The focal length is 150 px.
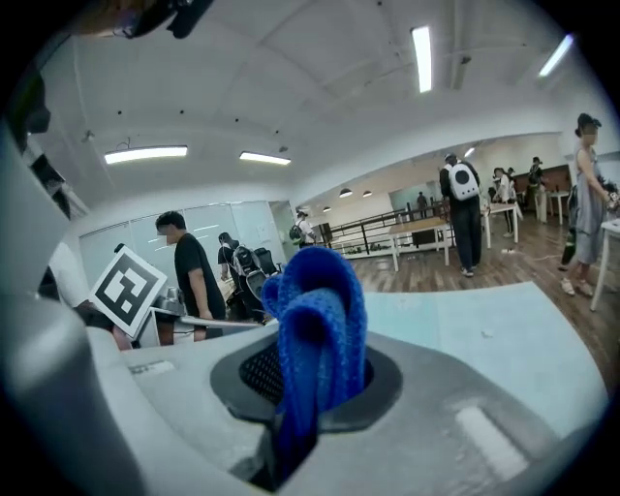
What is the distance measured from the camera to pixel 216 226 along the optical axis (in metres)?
2.808

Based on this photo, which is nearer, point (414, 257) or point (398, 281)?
point (398, 281)

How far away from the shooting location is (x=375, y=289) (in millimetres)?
2096

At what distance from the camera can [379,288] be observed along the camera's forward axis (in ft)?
6.820

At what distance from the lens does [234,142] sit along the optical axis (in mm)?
2572

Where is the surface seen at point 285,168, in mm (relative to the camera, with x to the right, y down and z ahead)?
(-808, -2557, 4222)

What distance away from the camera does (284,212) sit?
14.396 ft

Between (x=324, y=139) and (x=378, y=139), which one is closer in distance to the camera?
(x=378, y=139)

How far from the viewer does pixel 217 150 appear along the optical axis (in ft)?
8.280

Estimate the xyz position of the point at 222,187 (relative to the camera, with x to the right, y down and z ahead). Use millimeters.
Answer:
(-2069, -1439, 2955)

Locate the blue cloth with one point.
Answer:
[321, 309]

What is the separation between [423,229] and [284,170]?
4125 millimetres

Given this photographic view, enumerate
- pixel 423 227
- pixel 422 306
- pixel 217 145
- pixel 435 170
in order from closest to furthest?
pixel 422 306, pixel 423 227, pixel 217 145, pixel 435 170

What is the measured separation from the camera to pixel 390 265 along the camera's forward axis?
2.748 meters

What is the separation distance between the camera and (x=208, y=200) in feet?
8.901

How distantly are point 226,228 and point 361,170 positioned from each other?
11.479ft

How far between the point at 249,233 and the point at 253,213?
55.1 cm

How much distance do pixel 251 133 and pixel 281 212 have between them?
229.3 cm
